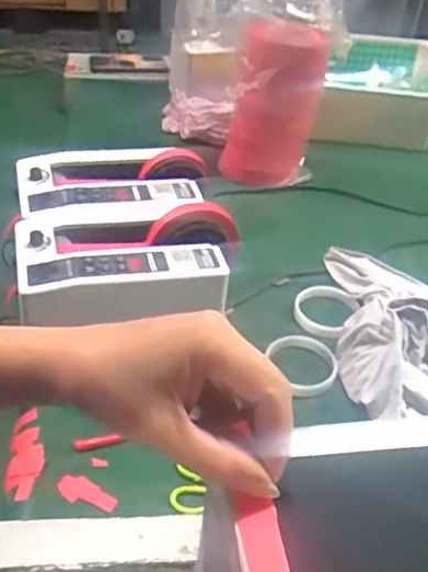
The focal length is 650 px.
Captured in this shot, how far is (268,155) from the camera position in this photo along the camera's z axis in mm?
1056

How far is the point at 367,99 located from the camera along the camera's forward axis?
1161mm

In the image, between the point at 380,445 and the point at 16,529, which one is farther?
the point at 16,529

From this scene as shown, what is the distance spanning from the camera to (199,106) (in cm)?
115.9

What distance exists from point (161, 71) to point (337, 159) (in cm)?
46.3

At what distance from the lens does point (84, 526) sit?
0.581 m

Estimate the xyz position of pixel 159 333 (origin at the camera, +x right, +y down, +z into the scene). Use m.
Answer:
(-0.022, 0.020, 0.266)

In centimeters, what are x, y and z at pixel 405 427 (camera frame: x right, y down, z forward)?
(9.1, 6.8, 31.2)

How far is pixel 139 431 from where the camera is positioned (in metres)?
0.261

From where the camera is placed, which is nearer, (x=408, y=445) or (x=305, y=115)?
(x=408, y=445)

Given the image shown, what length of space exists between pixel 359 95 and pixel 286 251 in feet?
0.998

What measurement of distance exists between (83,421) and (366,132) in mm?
788

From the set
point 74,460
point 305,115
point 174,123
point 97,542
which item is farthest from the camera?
point 174,123

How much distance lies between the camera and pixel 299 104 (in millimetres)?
985

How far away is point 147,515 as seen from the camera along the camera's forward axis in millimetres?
594

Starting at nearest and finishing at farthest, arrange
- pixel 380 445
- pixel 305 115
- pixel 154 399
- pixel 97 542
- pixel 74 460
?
pixel 154 399 → pixel 380 445 → pixel 97 542 → pixel 74 460 → pixel 305 115

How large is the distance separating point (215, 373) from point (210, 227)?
0.466 meters

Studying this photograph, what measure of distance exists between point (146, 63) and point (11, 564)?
111.3 centimetres

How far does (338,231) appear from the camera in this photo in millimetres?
1193

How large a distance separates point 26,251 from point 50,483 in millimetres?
230

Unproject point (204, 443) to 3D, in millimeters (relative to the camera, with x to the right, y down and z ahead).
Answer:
(-4, 63, 258)

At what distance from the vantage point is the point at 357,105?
3.823ft

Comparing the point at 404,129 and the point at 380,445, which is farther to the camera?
the point at 404,129
